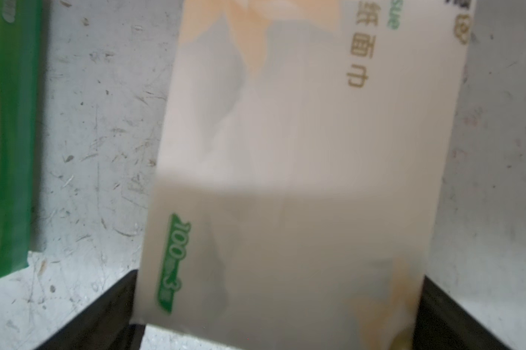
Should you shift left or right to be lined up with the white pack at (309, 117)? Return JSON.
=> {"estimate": "right"}
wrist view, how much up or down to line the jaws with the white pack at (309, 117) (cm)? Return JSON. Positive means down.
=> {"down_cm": -6.1}
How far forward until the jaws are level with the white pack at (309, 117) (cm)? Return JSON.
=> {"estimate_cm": 0.8}
